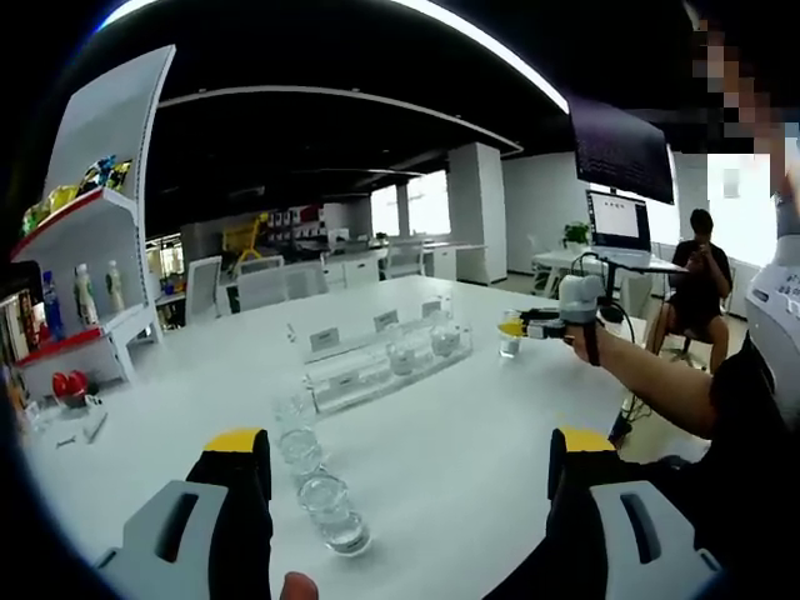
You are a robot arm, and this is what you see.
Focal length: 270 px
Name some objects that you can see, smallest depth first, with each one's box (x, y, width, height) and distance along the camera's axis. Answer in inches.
- clear glass jar: [299, 475, 71, 81]; 5.7 in
- clear glass jar: [279, 428, 43, 60]; 7.7 in
- clear glass jar: [499, 310, 22, 49]; 19.8 in
- laptop: [586, 190, 68, 76]; 30.4 in
- white office chair: [236, 268, 53, 44]; 43.9 in
- white office chair: [185, 256, 36, 70]; 46.5 in
- white office chair: [281, 261, 48, 39]; 47.8 in
- white office chair: [234, 255, 50, 23]; 77.7 in
- white office chair: [528, 235, 31, 60]; 96.1 in
- green potted plant: [562, 221, 27, 33]; 96.8 in
- white office chair: [382, 241, 43, 38]; 119.4 in

